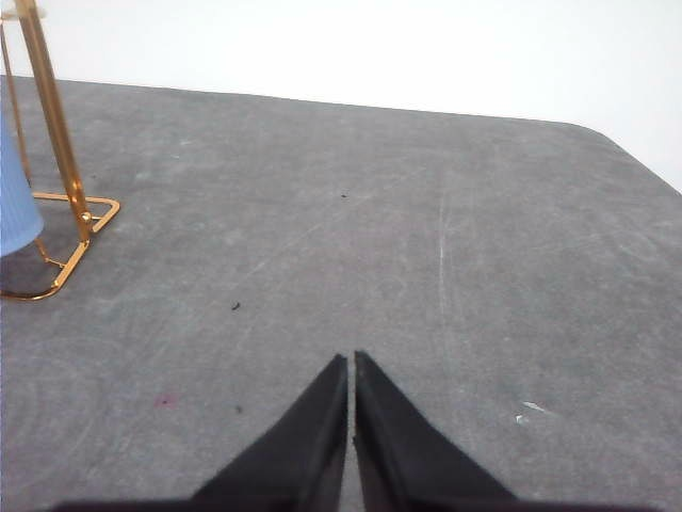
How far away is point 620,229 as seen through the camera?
1.462 feet

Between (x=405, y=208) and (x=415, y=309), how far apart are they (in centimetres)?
14.6

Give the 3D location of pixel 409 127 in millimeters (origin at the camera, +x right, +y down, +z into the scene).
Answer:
(79, -168, 638)

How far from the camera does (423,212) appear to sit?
1.442 feet

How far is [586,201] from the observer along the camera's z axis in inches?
19.37

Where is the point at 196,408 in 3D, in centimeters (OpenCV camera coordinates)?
(-7.7, 7.7, 24.3)

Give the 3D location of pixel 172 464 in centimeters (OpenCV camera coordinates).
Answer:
(-8.0, 9.4, 21.7)

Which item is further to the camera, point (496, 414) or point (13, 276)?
point (13, 276)

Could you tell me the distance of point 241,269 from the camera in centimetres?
34.3

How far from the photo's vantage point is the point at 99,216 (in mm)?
381

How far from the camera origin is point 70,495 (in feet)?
0.658

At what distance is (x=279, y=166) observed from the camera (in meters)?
0.494

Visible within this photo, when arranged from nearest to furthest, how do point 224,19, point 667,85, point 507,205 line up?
point 507,205, point 224,19, point 667,85

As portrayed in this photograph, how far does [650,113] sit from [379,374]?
29.87 inches

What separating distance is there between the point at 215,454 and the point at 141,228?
212 mm

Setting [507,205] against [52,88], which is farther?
[507,205]

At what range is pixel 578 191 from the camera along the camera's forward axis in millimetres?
512

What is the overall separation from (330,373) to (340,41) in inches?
24.41

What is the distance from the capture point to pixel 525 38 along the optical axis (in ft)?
2.111

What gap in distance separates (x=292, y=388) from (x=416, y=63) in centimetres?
53.7

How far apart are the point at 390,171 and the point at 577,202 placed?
0.191m

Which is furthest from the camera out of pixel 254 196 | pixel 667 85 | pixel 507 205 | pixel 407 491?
pixel 667 85

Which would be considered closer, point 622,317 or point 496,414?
point 496,414
